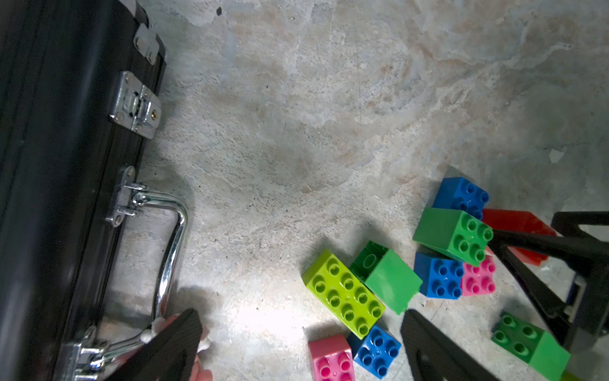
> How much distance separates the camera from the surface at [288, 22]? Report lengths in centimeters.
17.7 cm.
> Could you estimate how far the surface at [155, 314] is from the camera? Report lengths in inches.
5.9 in.
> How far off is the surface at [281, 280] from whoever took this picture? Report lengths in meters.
0.176 m.
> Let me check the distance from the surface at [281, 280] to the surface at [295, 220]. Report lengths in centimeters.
4.7 cm.
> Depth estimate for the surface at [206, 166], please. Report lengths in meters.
0.166 m.
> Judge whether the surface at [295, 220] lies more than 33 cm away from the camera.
No.
